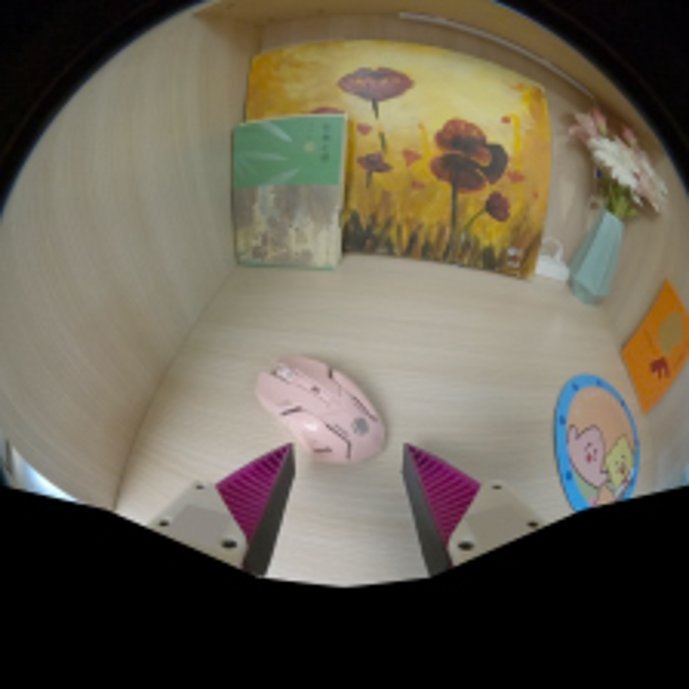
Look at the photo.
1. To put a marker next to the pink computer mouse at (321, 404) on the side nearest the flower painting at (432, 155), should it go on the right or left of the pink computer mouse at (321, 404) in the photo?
right
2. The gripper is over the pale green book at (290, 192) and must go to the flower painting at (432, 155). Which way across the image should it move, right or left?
right
